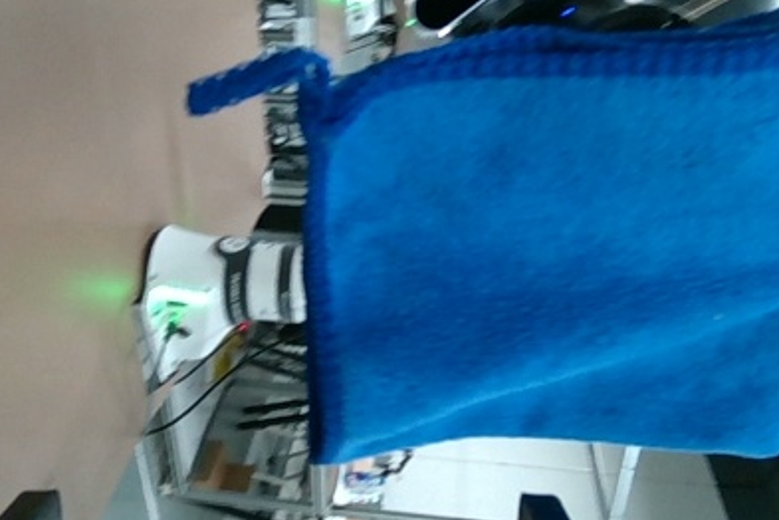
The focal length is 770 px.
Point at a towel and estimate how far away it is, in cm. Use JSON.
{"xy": [577, 235], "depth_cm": 21.3}
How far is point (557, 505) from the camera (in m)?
0.144
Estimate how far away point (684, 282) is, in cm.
21.5
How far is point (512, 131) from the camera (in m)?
0.206
